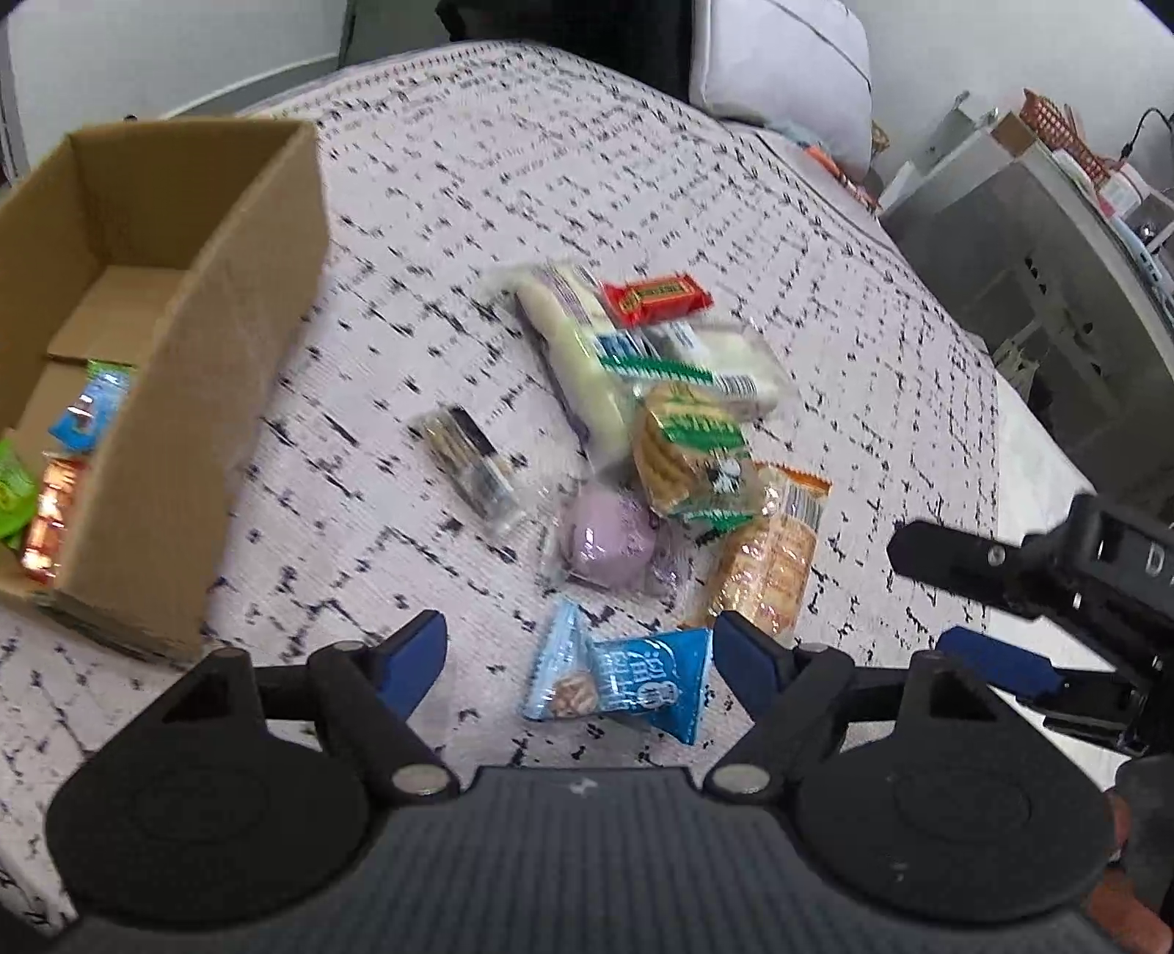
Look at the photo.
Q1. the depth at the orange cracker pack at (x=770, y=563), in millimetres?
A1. 212 millimetres

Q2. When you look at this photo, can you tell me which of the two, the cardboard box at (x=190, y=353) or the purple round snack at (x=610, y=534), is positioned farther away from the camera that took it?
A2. the purple round snack

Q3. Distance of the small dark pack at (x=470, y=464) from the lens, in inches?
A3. 8.2 inches

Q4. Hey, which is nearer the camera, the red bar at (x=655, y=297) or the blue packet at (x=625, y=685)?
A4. the blue packet

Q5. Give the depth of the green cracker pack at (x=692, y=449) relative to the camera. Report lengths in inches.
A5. 8.1 inches

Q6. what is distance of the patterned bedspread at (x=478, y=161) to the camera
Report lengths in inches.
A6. 12.4 inches

